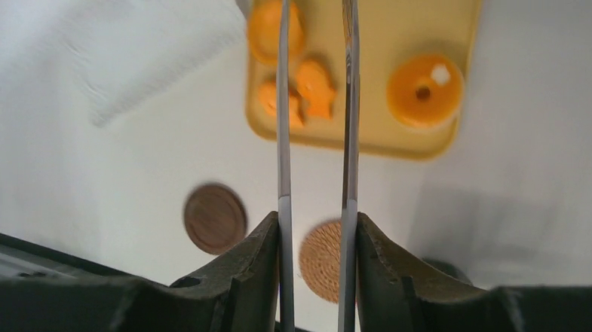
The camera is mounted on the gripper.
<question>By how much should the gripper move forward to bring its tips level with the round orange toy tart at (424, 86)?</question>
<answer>15.9 centimetres.</answer>
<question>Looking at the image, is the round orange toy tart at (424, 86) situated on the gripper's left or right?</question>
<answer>Right.</answer>
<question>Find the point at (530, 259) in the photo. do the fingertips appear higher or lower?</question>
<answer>Higher.</answer>
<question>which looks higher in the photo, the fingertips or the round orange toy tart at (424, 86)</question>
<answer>The round orange toy tart at (424, 86).</answer>
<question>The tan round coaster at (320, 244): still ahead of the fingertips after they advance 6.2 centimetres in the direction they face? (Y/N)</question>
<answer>Y.</answer>
